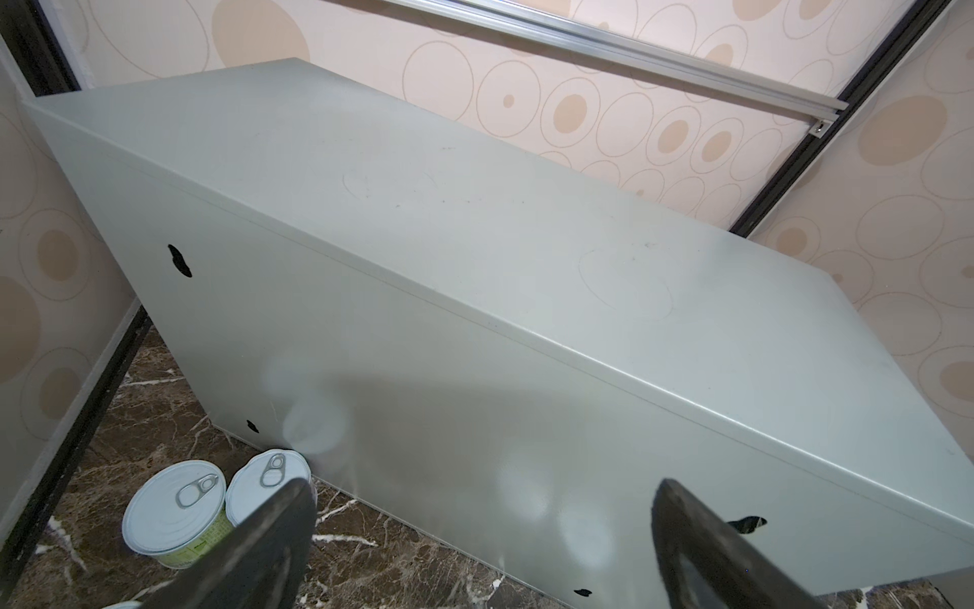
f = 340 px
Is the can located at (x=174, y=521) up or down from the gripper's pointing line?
down
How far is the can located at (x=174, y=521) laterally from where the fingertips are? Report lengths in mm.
left by 279 mm
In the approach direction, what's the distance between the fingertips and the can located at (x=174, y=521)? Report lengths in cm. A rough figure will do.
roughly 14 cm
